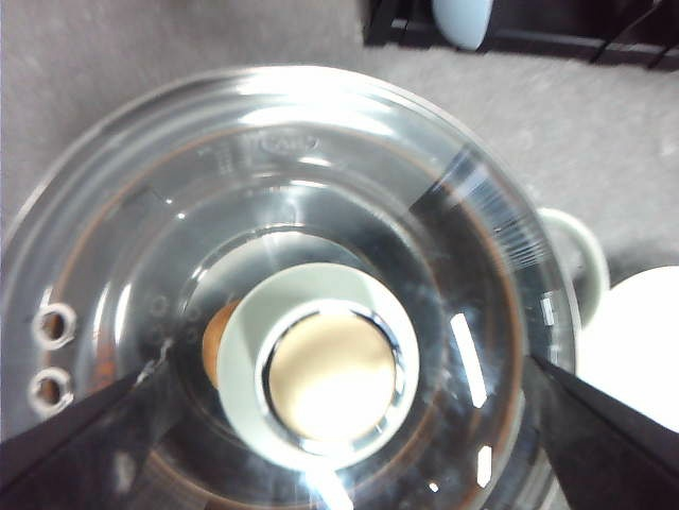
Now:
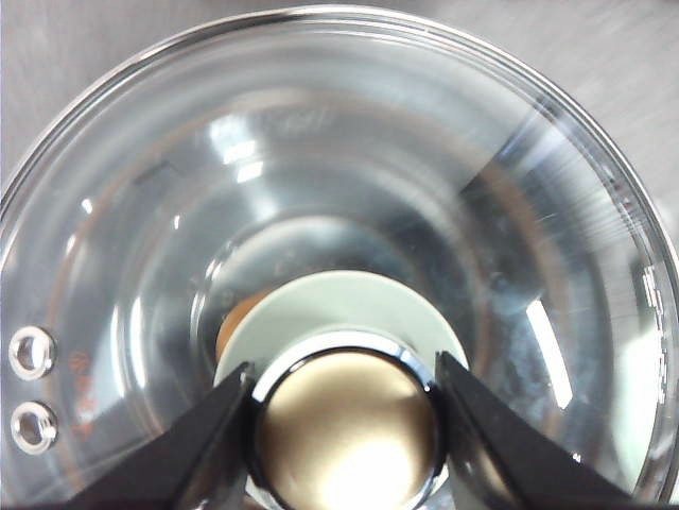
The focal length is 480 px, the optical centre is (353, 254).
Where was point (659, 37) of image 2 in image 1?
[581, 96]
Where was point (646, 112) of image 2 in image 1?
[571, 157]
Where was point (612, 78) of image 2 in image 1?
[543, 128]
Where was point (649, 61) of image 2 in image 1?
[573, 115]
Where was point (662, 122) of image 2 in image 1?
[585, 167]
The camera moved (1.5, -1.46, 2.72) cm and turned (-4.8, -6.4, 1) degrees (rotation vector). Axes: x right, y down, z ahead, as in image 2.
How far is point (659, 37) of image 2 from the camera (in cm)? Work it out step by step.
Same point in image 1: (581, 96)
Lens distortion: small
With the camera's turn undone = (581, 96) rotated by (4.8, 6.4, -1) degrees = (657, 33)
Disparity in y = 33 - 37 = -4 px, too small to triangulate
Estimated depth ≈ 33.0 cm
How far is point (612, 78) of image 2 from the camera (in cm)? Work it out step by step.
Same point in image 1: (543, 128)
Lens distortion: small
With the camera's turn undone = (543, 128) rotated by (4.8, 6.4, -1) degrees = (612, 72)
Disparity in y = 72 - 78 = -6 px, too small to triangulate
Estimated depth ≈ 32.8 cm
